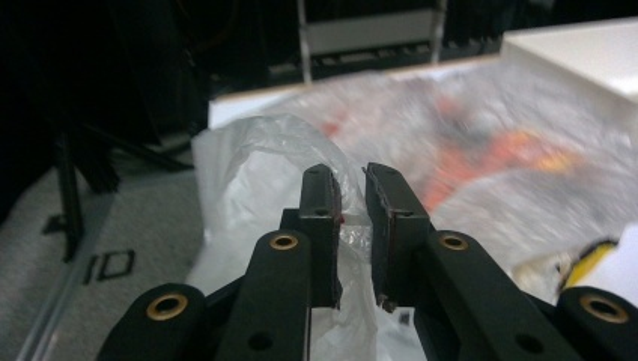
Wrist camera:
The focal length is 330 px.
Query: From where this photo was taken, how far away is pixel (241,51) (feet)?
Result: 5.6 feet
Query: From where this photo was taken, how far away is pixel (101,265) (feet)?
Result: 3.4 feet
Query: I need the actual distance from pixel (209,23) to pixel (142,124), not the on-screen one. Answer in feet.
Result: 2.4 feet
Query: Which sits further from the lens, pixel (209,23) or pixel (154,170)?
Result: pixel (209,23)
